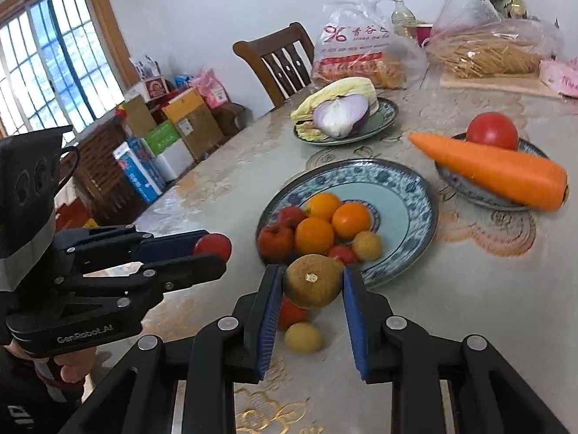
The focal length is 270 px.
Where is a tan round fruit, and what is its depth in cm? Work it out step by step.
Location: (314, 277)
Endpoints: (312, 308), (314, 254)
Size in pixels = √((314 − 312)² + (308 − 254)²) = 54 px
True size ≈ 2.4 cm
Distance from the camera = focal length × true size ÷ size in pixels = 270 × 2.4 ÷ 54 = 12.0 cm
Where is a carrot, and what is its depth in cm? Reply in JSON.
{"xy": [526, 178], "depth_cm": 17.0}
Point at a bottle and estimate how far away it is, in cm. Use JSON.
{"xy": [402, 18], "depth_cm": 64.4}
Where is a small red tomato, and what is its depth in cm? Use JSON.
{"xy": [217, 244], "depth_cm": 16.9}
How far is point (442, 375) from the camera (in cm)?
6.1
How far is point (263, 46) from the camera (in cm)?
80.7
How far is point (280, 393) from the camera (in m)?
0.155
